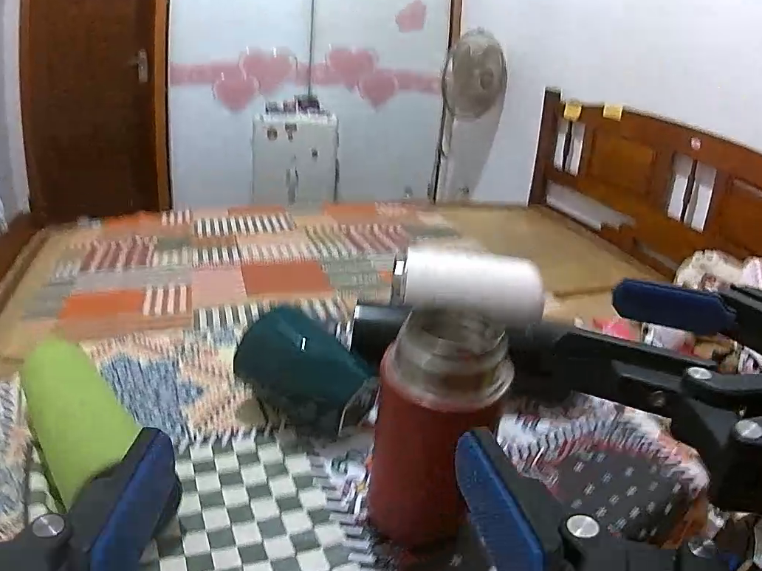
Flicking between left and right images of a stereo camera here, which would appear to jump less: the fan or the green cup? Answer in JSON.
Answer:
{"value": "the fan"}
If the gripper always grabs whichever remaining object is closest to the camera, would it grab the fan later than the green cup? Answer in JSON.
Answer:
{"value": "yes"}
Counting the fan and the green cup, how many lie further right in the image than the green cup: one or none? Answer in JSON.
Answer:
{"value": "one"}
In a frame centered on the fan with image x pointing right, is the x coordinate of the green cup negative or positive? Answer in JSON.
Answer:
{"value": "negative"}
